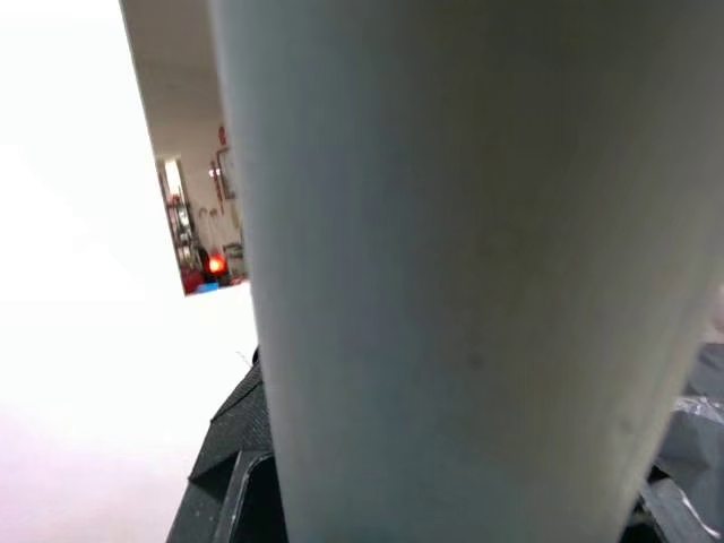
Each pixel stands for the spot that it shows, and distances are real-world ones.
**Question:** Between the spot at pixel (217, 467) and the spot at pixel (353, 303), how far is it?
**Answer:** 0.036 m

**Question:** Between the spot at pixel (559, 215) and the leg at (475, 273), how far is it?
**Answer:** 0.010 m

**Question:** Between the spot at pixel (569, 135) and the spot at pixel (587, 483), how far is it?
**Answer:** 0.045 m

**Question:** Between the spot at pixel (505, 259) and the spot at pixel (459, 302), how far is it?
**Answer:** 0.007 m

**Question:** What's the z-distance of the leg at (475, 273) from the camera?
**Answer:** 0.048 m

